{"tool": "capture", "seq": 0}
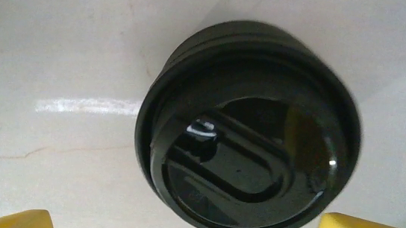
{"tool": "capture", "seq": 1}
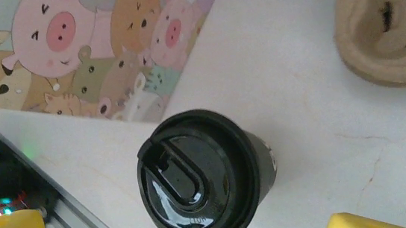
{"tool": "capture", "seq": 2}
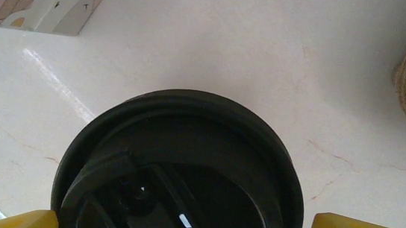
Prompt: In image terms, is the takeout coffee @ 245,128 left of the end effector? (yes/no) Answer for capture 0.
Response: no

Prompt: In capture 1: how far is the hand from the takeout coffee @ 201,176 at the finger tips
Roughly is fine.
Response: 8 centimetres away.

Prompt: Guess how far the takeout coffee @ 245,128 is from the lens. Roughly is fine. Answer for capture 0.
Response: 11 centimetres.

